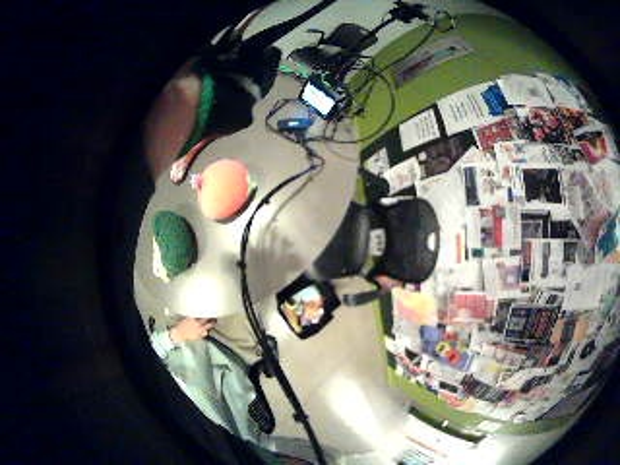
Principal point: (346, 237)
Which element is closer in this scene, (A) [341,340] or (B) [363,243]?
(B) [363,243]

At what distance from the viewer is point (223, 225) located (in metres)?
0.286

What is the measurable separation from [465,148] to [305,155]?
28.55 inches

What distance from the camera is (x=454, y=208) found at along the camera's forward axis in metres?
0.618

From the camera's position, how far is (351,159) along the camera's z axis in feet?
1.504

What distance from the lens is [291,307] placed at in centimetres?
81.1

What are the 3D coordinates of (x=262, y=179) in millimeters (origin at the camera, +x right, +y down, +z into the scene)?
(-218, -151, 329)

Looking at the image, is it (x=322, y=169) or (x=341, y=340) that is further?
(x=341, y=340)

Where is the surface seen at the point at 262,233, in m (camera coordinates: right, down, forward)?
(-0.210, -0.010, 0.333)

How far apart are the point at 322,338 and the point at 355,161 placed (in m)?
1.282

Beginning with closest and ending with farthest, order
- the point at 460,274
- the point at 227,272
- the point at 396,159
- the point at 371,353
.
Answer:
the point at 227,272 → the point at 460,274 → the point at 396,159 → the point at 371,353

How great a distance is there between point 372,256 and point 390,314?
517 mm

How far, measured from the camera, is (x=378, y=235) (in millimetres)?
1173

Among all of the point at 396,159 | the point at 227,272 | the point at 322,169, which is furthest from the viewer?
the point at 396,159

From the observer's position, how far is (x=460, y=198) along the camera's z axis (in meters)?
0.583

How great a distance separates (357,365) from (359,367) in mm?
51

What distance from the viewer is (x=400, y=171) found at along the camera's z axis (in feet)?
2.936

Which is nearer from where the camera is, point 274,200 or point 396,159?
point 274,200

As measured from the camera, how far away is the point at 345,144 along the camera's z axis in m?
0.449

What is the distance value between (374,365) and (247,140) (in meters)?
2.108

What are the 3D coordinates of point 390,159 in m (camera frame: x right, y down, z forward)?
(0.313, -0.561, 0.955)

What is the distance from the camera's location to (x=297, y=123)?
0.340 metres

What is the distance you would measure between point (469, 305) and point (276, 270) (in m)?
0.890
